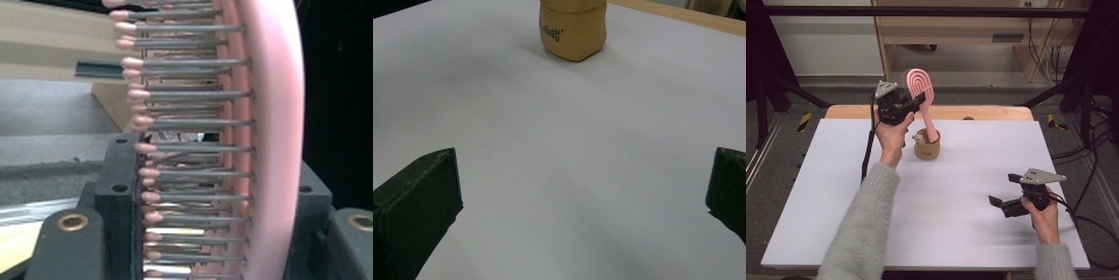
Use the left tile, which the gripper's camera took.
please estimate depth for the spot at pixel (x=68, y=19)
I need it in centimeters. 124.0
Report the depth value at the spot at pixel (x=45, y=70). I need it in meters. 1.315
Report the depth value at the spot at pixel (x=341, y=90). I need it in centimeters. 134.6
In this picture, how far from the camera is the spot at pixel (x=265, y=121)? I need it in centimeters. 7.1
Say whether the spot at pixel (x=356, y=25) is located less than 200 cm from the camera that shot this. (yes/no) yes
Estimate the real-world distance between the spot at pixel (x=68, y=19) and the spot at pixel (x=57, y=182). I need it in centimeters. 59.2
